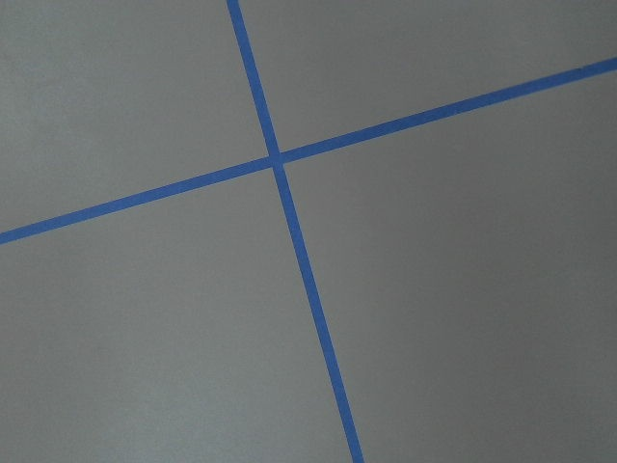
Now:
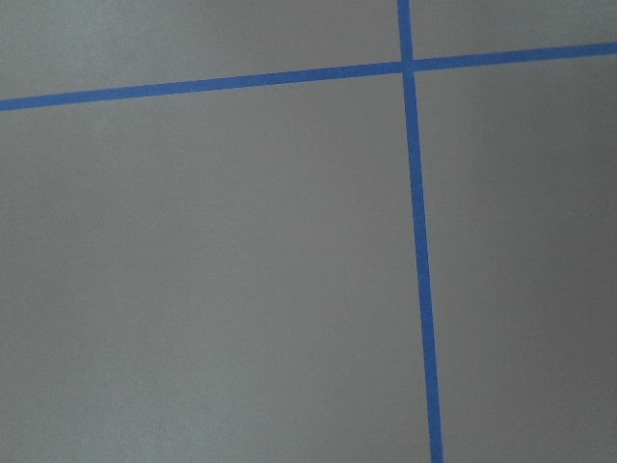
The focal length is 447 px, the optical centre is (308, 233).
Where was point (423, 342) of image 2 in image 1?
[340, 413]
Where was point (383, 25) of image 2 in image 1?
[244, 124]
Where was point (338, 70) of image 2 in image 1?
[212, 175]
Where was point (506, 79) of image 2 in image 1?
[370, 156]
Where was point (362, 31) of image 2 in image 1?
[227, 133]
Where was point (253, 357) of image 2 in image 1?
[189, 453]
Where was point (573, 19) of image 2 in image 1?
[423, 86]
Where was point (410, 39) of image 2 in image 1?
[272, 133]
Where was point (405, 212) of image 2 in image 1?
[300, 297]
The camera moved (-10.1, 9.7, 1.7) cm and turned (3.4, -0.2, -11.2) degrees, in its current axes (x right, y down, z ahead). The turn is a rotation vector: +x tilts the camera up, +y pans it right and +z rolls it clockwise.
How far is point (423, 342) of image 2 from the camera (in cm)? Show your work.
In image 1: (340, 413)
Lens distortion: small
Without the rotation = (340, 413) rotated by (-3.4, 0.2, 11.2) degrees = (303, 448)
Parallax in x = 303 - 423 = -120 px
Pixels from centre = 303 - 308 = -5 px
Depth = (focal length * move right - pixels from centre * move ahead) / parallax = (447 * (-10.1) - (-5) * 1.7) / (-120) = (-4514.7 - (-8.5)) / (-120) = -4506.2 / (-120) = 37.6 cm
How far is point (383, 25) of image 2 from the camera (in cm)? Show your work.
In image 1: (244, 124)
Lens distortion: small
Without the rotation = (244, 124) rotated by (-3.4, 0.2, 11.2) degrees = (266, 142)
Parallax in x = 266 - 383 = -117 px
Pixels from centre = 266 - 308 = -42 px
Depth = (focal length * move right - pixels from centre * move ahead) / parallax = (447 * (-10.1) - (-42) * 1.7) / (-117) = (-4514.7 - (-71.4)) / (-117) = -4443.3 / (-117) = 38.0 cm
